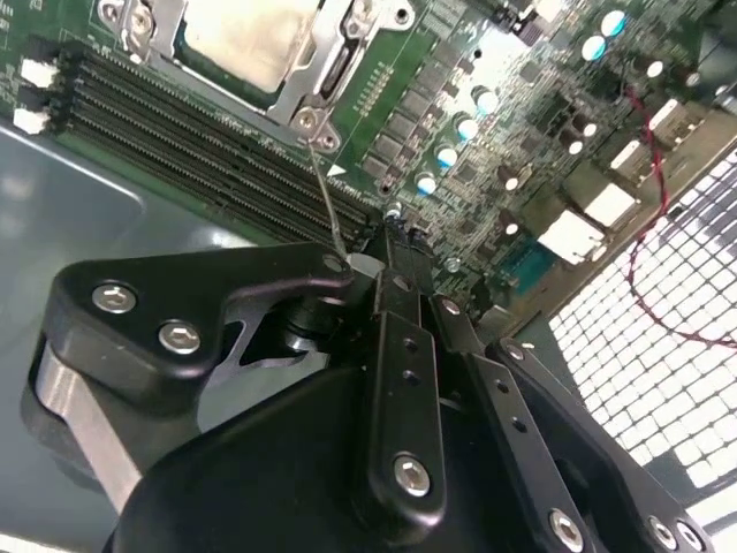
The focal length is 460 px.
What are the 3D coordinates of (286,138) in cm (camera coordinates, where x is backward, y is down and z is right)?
(-19.3, -5.7, -3.4)

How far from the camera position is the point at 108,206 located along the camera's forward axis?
0.20 meters

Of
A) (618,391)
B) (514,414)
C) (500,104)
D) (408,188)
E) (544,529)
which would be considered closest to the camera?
(544,529)

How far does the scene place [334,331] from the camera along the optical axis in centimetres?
11.2

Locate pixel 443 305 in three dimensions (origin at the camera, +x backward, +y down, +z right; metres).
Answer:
(-0.123, 0.008, 0.021)

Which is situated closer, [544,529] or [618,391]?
[544,529]

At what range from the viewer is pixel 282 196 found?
0.21 meters

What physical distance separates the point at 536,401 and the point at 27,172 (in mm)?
213

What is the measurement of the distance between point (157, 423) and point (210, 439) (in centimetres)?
1.1

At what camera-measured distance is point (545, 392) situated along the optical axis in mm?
105

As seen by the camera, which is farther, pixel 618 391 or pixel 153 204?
pixel 153 204

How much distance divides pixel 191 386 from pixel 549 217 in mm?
161

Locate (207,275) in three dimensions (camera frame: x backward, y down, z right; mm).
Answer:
(-85, 0, -29)

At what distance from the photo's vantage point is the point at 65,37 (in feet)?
0.57

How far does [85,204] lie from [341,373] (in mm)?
167

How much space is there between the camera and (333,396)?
0.259 ft

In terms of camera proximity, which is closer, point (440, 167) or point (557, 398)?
point (557, 398)

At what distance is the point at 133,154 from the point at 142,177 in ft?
0.04

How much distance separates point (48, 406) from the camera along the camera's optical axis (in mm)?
73

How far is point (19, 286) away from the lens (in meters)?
0.22

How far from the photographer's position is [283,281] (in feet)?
0.31

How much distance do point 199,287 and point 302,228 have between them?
0.452ft

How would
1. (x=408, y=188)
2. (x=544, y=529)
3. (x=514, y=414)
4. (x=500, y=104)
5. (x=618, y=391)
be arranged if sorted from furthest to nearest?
(x=408, y=188)
(x=500, y=104)
(x=618, y=391)
(x=514, y=414)
(x=544, y=529)
